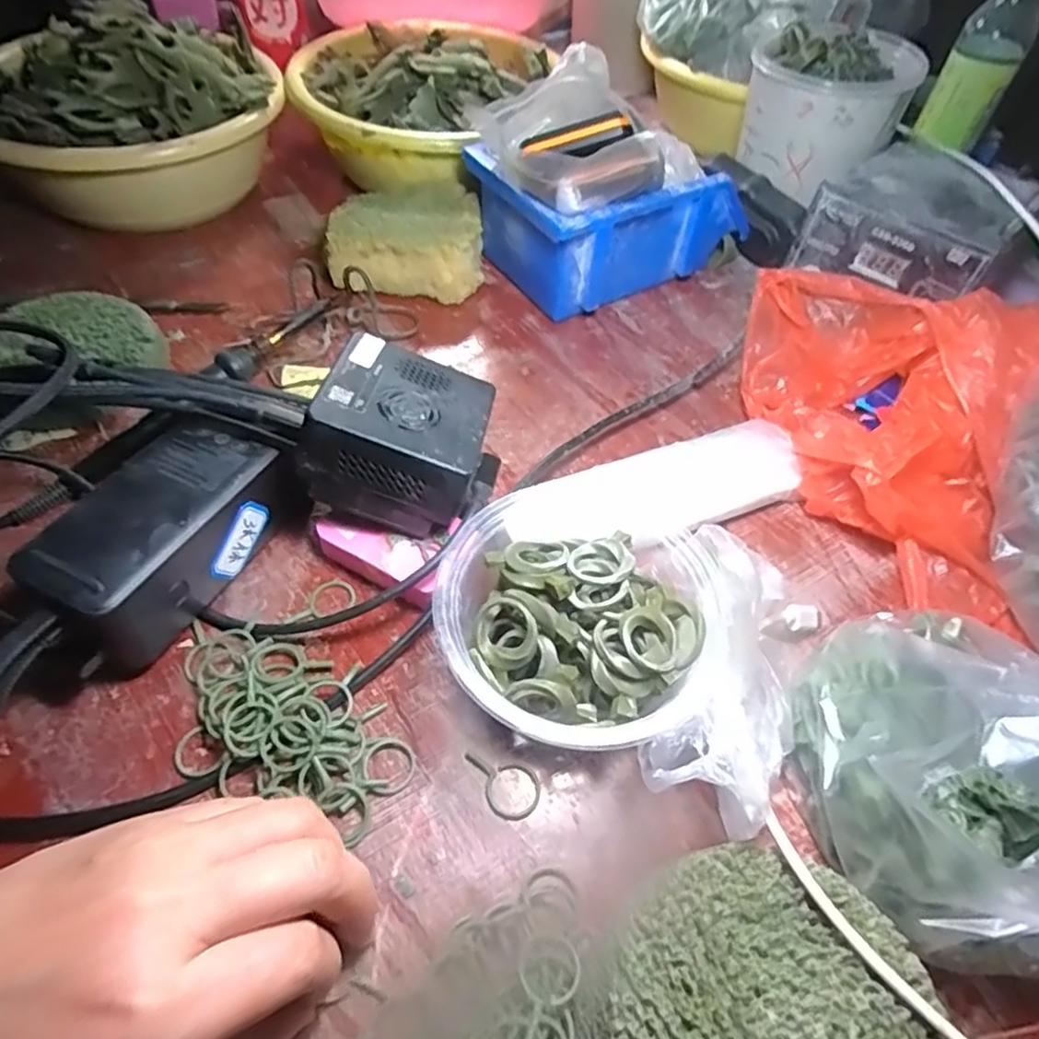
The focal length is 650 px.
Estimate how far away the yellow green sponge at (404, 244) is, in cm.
47.2
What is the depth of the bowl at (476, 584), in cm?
28.4
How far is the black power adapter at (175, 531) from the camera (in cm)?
30.1
